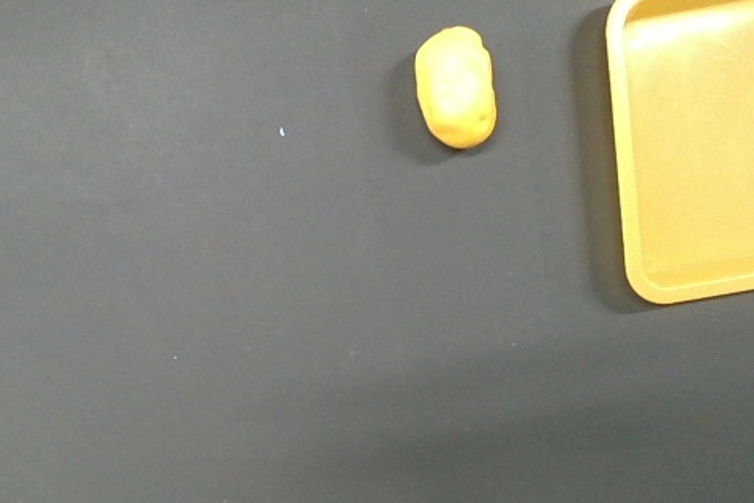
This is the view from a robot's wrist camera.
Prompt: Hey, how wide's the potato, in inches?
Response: approximately 2.4 inches

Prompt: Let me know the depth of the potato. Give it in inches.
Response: approximately 18.8 inches

